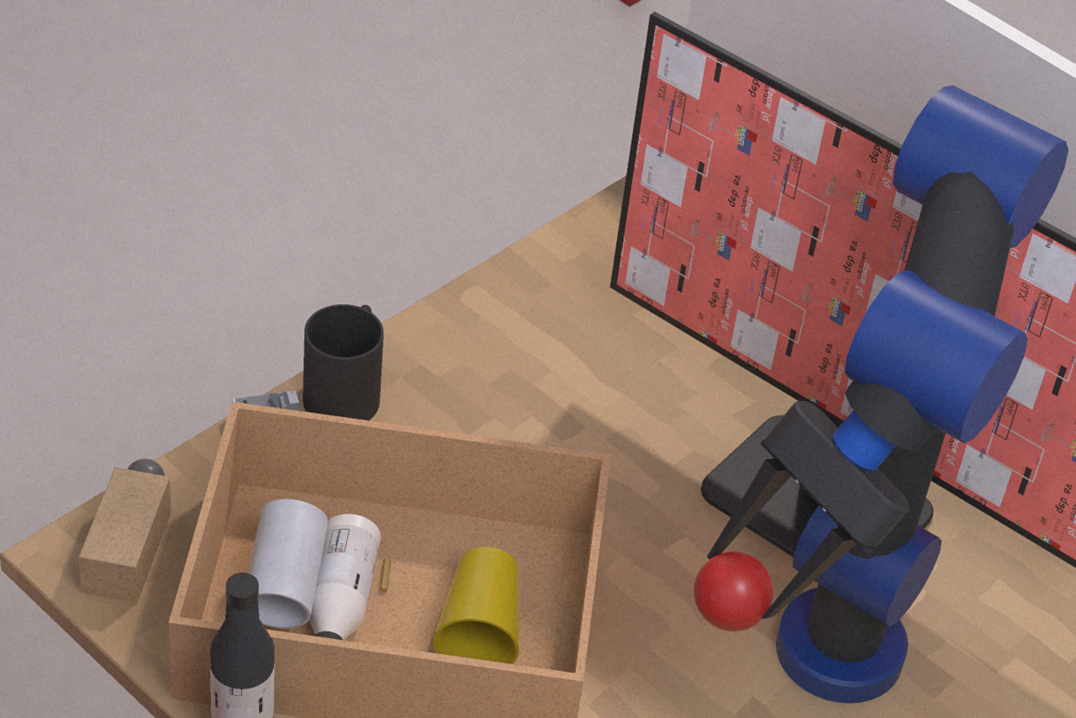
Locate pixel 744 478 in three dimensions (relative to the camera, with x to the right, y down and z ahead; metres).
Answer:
(0.228, 0.132, 2.609)

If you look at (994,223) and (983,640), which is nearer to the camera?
(994,223)

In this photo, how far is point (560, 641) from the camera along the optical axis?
7.983 ft

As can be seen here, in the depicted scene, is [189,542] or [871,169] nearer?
[871,169]

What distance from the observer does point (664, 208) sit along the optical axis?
2507 mm

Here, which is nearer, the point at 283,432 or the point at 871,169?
the point at 871,169

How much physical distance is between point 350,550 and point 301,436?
0.474ft

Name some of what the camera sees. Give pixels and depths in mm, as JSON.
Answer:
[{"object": "monitor", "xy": [799, 266], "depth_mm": 2423}, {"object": "bottle", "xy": [345, 576], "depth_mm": 2393}]

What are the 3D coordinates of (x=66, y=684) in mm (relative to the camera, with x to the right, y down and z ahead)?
(-662, 458, 3322)

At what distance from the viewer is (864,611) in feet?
7.70

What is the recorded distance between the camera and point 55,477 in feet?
11.80

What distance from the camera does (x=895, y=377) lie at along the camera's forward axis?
6.204 ft

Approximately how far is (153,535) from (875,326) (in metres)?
0.89

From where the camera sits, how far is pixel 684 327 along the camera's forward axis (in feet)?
8.49

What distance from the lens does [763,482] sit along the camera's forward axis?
199.0 cm

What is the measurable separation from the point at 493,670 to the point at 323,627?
20.7 centimetres

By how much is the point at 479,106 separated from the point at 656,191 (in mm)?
1861

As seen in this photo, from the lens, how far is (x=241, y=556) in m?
2.48
